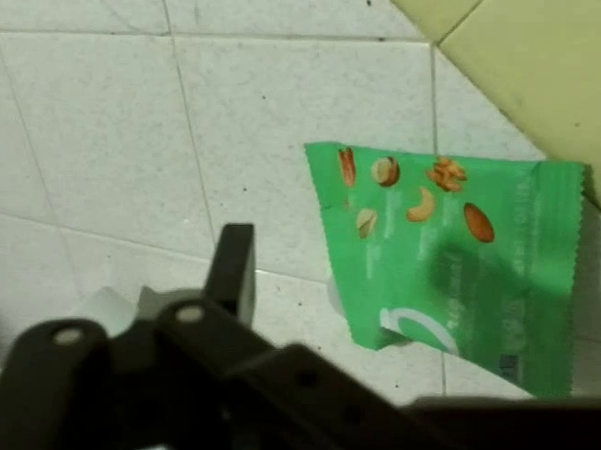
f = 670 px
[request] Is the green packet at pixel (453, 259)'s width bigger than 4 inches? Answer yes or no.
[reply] No.
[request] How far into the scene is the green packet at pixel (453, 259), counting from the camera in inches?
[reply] 9.1 inches.
